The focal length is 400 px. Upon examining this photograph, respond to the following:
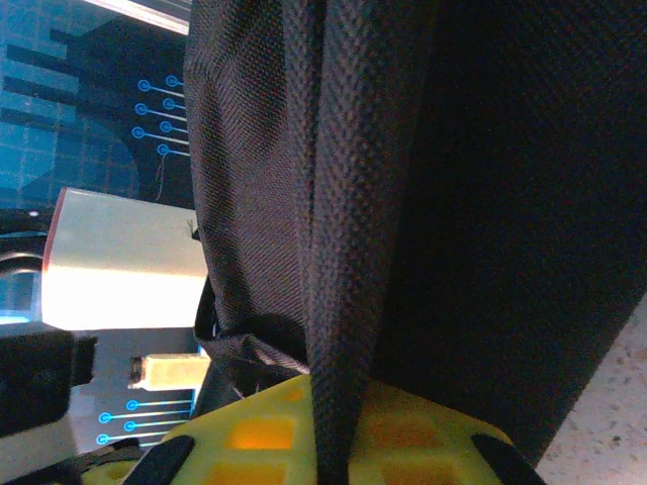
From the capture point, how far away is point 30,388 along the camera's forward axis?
16.5cm

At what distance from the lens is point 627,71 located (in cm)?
8.2

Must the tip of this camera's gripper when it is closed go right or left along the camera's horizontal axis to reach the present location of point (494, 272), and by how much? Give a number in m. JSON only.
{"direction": "right", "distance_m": 0.043}

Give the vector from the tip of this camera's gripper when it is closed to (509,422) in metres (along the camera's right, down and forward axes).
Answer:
(0.051, 0.015, 0.018)

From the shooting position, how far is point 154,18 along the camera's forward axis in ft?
1.973

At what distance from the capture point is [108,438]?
653 millimetres

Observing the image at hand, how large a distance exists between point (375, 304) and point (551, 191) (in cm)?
6.1

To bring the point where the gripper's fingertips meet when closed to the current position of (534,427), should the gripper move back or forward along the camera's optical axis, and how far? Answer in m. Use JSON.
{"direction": "forward", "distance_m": 0.020}

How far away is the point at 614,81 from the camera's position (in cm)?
8.4

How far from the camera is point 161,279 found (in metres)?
0.440

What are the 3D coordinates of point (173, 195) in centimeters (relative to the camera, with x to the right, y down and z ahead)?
(-25.4, -8.6, 66.3)

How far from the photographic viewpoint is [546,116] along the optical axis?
91mm

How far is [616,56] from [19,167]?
0.700 meters

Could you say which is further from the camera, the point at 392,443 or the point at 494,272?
the point at 494,272

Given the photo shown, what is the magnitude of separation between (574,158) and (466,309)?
45 millimetres

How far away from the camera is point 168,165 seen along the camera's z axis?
65.3 centimetres

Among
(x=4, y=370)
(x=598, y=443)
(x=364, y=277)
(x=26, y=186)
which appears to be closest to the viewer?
(x=364, y=277)

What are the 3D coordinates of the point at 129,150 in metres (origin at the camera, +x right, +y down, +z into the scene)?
(-0.310, -0.154, 0.625)

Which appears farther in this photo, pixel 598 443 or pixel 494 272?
pixel 598 443

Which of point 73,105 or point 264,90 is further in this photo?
point 73,105

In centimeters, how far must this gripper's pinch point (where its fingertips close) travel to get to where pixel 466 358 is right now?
4.1

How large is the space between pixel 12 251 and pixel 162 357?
0.227 m

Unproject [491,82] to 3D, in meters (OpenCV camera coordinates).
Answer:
(0.039, -0.039, 0.093)

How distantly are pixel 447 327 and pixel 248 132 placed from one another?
0.080 meters

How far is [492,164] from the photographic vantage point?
97 mm

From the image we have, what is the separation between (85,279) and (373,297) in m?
0.430

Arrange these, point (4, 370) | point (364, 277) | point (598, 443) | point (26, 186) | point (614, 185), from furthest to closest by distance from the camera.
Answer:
point (26, 186), point (4, 370), point (598, 443), point (614, 185), point (364, 277)
